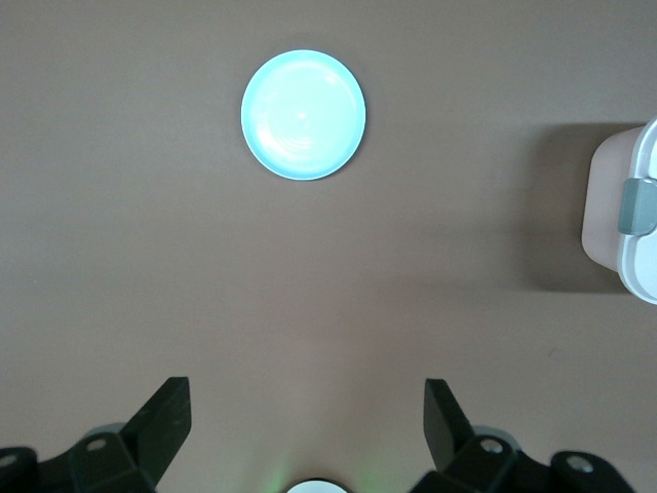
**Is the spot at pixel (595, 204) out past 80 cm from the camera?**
No.

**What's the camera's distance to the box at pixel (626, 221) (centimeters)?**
Looks like 46.2 cm.

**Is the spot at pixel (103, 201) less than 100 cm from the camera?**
Yes.

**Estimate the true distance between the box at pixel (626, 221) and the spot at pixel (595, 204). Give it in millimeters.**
approx 107 mm

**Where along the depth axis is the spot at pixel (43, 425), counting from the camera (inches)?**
Close to 28.9 in.

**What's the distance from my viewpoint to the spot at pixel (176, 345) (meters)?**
The depth is 0.687 m.

